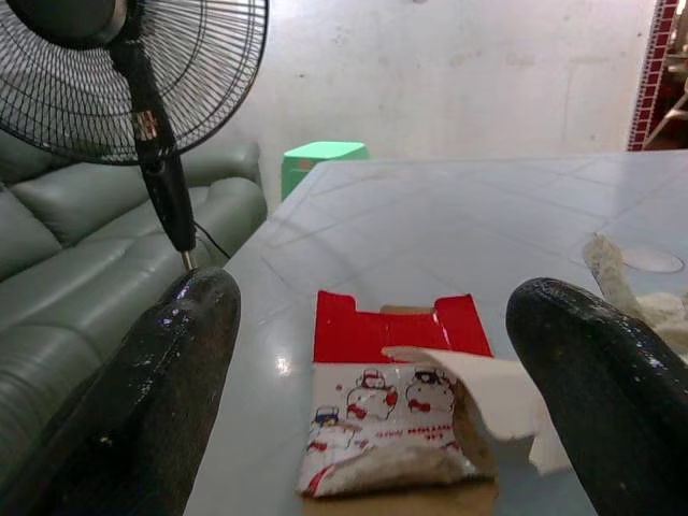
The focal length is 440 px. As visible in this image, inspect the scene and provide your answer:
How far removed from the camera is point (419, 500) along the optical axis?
0.628ft

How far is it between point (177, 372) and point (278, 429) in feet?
0.629

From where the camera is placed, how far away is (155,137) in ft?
2.203

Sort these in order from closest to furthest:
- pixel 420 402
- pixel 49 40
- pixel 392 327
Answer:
pixel 420 402
pixel 392 327
pixel 49 40

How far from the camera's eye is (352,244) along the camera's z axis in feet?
1.513

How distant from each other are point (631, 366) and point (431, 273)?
0.327m

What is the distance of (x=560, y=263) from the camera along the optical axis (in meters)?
0.392

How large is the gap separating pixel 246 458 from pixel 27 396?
2.642 feet

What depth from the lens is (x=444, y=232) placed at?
47.5 centimetres

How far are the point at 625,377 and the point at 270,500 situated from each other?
184 mm

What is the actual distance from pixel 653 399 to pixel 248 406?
231mm

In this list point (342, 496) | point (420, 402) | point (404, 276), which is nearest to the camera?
point (342, 496)

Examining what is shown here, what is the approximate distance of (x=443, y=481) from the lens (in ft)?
0.634

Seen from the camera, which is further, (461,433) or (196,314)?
(461,433)

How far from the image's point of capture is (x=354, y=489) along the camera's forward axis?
19.7 cm

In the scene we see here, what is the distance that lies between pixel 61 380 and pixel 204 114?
0.617 metres

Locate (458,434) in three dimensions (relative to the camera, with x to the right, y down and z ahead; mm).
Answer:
(55, 88, 216)

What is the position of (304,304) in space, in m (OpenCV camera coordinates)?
(-0.035, 0.038, 0.358)

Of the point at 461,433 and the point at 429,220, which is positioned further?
the point at 429,220

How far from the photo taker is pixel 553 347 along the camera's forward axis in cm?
8.7

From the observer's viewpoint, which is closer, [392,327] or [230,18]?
[392,327]

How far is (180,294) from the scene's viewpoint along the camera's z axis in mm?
85

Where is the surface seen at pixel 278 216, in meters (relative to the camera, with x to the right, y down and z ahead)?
(-0.086, -0.053, 0.552)
